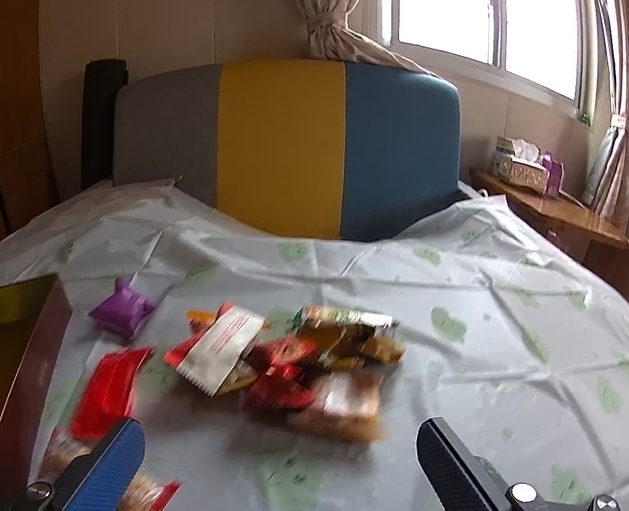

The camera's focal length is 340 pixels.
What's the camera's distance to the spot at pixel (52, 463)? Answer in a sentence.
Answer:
I'd say 0.149 m.
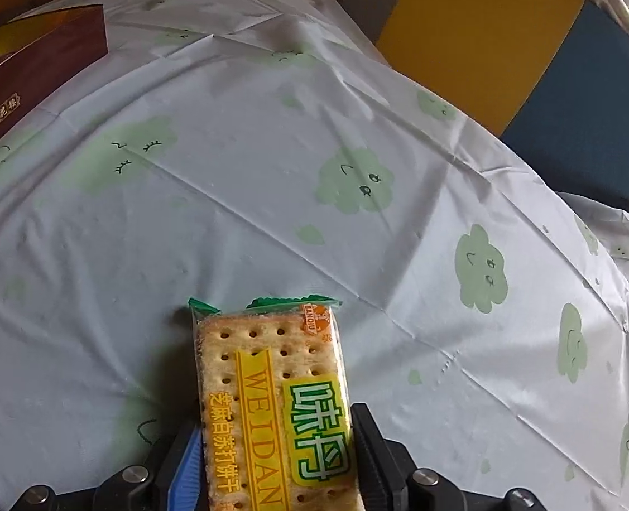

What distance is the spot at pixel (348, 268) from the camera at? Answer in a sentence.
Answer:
That's 0.163 m.
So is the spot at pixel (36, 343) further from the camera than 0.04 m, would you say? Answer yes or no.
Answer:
Yes
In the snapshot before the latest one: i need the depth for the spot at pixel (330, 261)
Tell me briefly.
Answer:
Close to 0.479 m.
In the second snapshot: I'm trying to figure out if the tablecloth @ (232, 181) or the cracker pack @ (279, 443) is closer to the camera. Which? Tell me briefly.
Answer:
Going with the cracker pack.
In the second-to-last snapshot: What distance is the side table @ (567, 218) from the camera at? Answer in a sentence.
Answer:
That's 0.856 m.
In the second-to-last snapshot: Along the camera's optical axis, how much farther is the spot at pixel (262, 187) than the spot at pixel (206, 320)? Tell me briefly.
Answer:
Close to 0.704 m.
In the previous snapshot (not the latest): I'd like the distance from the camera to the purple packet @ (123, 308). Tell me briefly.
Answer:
0.318 m from the camera.
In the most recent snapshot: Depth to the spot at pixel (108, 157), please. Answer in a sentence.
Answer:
I'd say 0.160 m.
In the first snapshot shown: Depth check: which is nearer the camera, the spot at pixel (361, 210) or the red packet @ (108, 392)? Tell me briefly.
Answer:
The red packet @ (108, 392).
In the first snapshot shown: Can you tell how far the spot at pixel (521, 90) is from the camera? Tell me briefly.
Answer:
Around 1.189 m.
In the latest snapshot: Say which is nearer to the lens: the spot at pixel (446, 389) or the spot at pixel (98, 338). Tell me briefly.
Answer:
the spot at pixel (98, 338)
